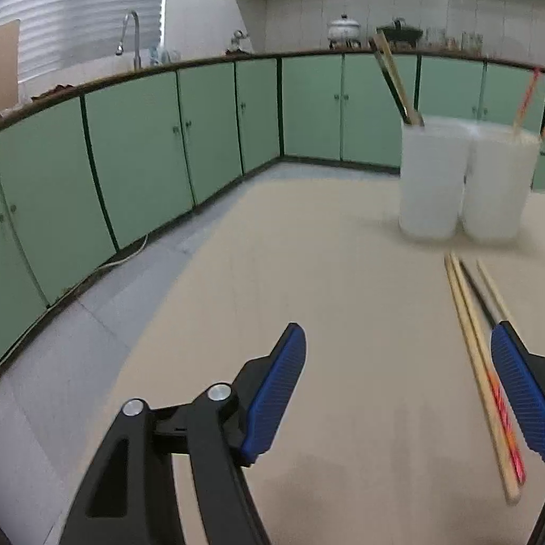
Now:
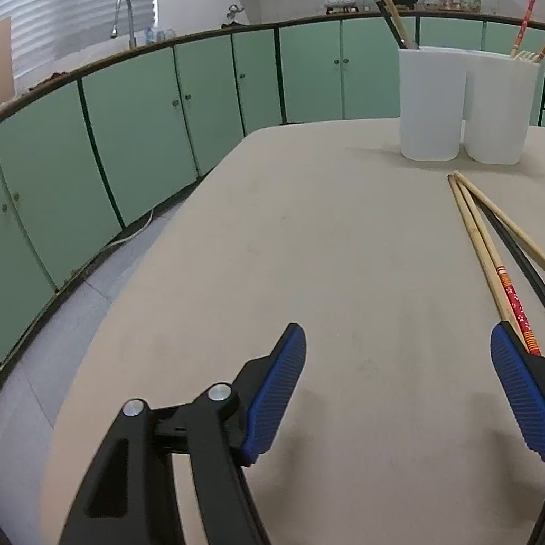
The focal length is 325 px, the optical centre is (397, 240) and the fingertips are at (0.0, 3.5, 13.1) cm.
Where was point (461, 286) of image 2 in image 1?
[452, 384]
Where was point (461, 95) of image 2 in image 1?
[462, 170]
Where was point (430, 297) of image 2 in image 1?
[423, 395]
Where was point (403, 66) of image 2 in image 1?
[408, 145]
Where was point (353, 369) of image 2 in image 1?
[346, 447]
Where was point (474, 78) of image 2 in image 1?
[475, 156]
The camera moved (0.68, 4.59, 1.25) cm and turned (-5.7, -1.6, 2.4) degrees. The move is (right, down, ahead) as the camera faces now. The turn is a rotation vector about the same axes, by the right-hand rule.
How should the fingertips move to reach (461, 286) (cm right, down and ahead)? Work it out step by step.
Match in image 1: (452, 384)
Lens distortion: too large to triangulate
Depth by eye ≈ 19.6 cm
Right of the camera = (x - centre x) × depth / focal length = (461 - 397) × 19.6 / 325 = 3.9 cm
Down from the camera = (y - centre y) × depth / focal length = (286 - 240) × 19.6 / 325 = 2.8 cm
From the fingertips = (right, down, depth) - fingertips = (3.9, 2.8, 19.6) - (0.0, 3.5, 13.1) = (3.9, -0.7, 6.5) cm
If I closed now, would that point be between the fingertips? no
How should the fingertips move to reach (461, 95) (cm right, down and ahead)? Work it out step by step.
Match in image 1: (462, 170)
Lens distortion: too large to triangulate
Depth by eye ≈ 30.3 cm
Right of the camera ≈ 6.5 cm
Down from the camera ≈ -14.8 cm
From the fingertips = (right, down, depth) - fingertips = (6.5, -14.8, 30.3) - (0.0, 3.5, 13.1) = (6.5, -18.3, 17.2) cm
If I closed now, would that point be between the fingertips? no
